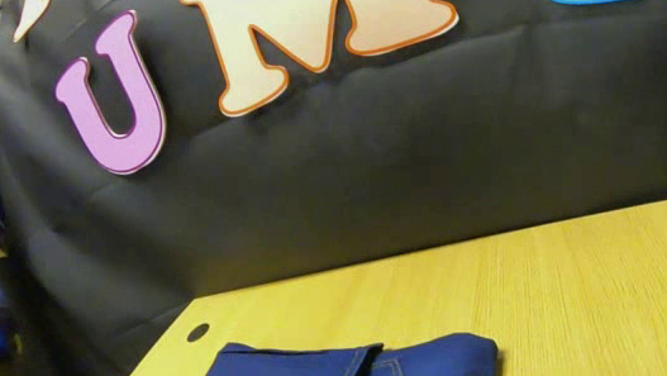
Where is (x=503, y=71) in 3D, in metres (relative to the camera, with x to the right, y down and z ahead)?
(0.212, -0.187, 0.499)

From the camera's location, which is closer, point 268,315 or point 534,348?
point 534,348

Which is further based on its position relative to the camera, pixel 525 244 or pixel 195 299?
pixel 195 299

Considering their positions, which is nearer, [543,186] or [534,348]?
[534,348]

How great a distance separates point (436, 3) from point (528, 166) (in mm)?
299

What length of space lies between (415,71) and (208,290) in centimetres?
65.5

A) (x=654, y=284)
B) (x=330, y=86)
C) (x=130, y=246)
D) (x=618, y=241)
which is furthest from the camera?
(x=130, y=246)

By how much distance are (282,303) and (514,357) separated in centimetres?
44.5

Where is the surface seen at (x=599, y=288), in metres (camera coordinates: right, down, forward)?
(0.292, 0.120, 0.369)

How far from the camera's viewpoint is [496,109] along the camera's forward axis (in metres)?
0.523

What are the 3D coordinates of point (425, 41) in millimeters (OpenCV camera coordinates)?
(107, -228, 514)

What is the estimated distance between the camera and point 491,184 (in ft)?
1.868

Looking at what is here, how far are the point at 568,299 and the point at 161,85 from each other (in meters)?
0.737

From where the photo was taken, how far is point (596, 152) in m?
0.499

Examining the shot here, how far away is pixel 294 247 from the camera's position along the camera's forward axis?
731 millimetres

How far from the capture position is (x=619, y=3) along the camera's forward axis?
0.406 meters

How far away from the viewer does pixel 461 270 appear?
542mm

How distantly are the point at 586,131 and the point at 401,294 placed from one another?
378mm

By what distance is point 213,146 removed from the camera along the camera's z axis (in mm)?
688

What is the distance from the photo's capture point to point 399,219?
641mm

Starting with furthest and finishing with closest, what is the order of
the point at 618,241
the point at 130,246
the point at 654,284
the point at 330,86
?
the point at 130,246, the point at 330,86, the point at 618,241, the point at 654,284

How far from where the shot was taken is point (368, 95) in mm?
569

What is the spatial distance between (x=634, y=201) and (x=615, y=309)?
10.95 inches
